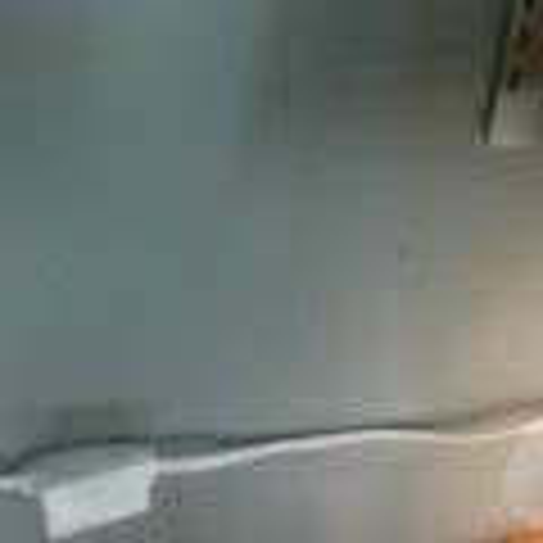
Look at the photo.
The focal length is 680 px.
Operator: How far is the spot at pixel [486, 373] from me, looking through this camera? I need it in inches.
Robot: 14.1 in
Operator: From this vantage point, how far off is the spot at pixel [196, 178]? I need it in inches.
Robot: 10.5 in
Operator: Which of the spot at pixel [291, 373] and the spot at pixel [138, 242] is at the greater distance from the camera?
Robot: the spot at pixel [291, 373]
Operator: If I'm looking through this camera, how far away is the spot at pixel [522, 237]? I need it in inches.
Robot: 12.7 in
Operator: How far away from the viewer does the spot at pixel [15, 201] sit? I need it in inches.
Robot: 10.0 in
